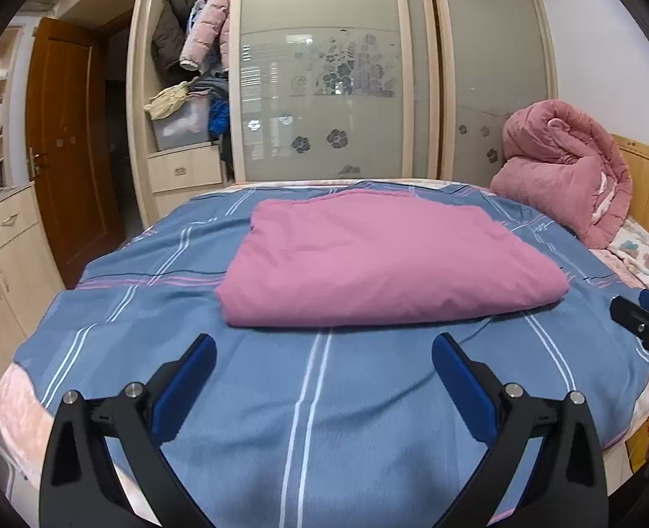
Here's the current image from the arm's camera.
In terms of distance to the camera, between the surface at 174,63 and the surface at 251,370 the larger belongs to the surface at 174,63.
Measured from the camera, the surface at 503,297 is 28.9 centimetres away.
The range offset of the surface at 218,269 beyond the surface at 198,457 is 25.4 centimetres.
